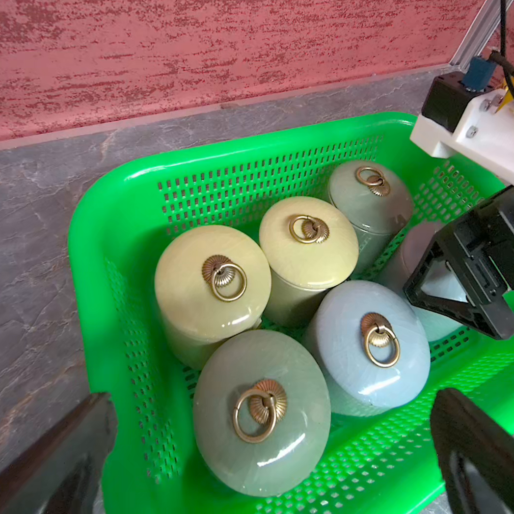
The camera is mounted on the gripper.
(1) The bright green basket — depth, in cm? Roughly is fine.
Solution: 19
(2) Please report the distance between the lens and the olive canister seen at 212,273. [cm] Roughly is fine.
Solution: 22
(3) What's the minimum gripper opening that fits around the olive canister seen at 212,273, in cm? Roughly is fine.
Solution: 8
